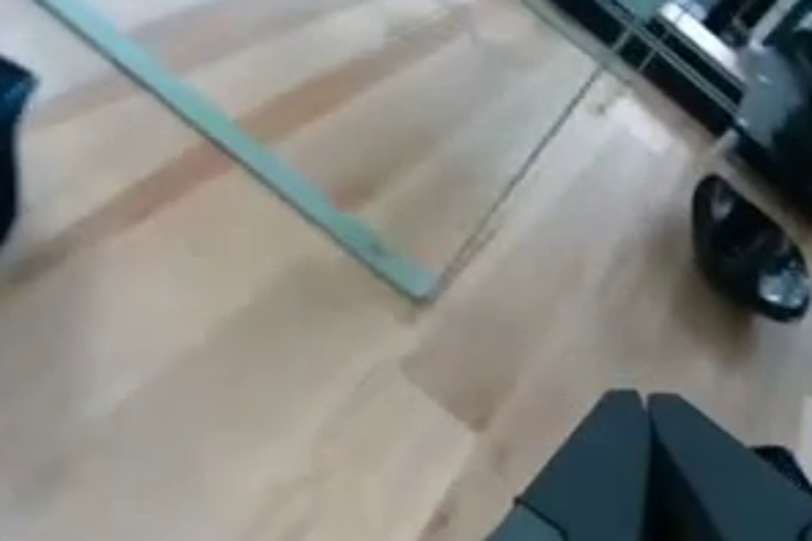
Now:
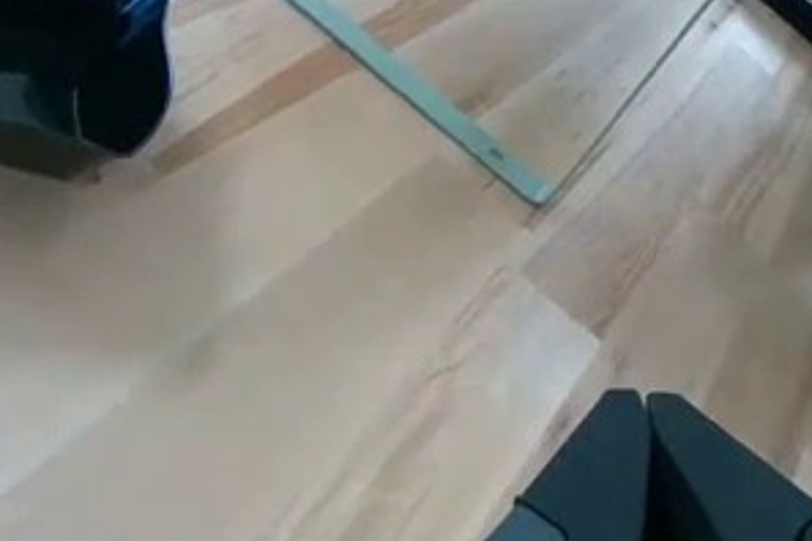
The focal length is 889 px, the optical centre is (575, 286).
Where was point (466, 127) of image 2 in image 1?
[345, 222]
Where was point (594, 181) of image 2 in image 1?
[477, 271]
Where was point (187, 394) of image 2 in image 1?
[33, 519]
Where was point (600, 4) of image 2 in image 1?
[486, 92]
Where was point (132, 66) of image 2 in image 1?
out of view
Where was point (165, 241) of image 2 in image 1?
[16, 357]
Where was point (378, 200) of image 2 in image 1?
[250, 302]
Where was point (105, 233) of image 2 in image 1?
out of view
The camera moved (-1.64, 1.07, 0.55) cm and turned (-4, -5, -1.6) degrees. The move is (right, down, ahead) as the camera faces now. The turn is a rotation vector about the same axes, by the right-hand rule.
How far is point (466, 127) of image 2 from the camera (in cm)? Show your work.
Match in image 1: (345, 222)
Lens distortion: small
Without the rotation = (345, 222) rotated by (4, 5, 1.6) degrees = (427, 156)
Shift in x = 427 - 466 = -39 px
Pixels from centre = 427 - 575 = -148 px
Depth = (focal length * move right - pixels from centre * move ahead) / shift = (889 * (-1.64) - (-148) * 0.55) / (-39) = (-1457.96 - (-81.4)) / (-39) = -1376.56 / (-39) = 35.3 cm
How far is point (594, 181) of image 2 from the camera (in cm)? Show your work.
Match in image 1: (477, 271)
Lens distortion: small
Without the rotation = (477, 271) rotated by (4, 5, 1.6) degrees = (556, 207)
Shift in x = 556 - 594 = -38 px
Pixels from centre = 556 - 575 = -19 px
Depth = (focal length * move right - pixels from centre * move ahead) / shift = (889 * (-1.64) - (-19) * 0.55) / (-38) = (-1457.96 - (-10.45)) / (-38) = -1447.51 / (-38) = 38.1 cm
